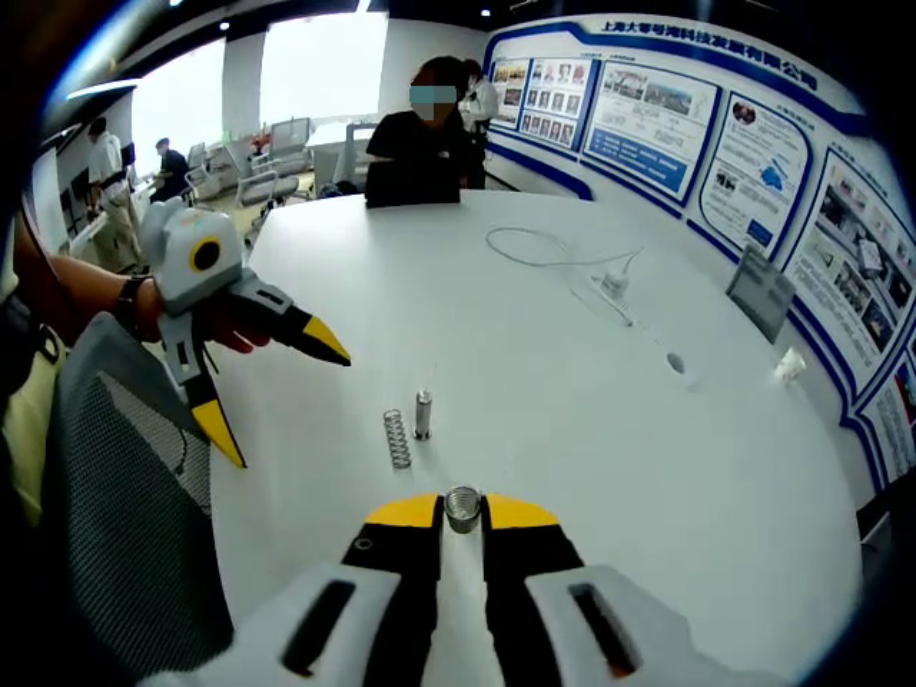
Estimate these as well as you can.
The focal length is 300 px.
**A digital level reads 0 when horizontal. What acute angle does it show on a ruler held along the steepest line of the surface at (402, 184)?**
approximately 88 degrees

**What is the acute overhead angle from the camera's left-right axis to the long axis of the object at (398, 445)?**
approximately 72 degrees

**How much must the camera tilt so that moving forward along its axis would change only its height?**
approximately 45 degrees

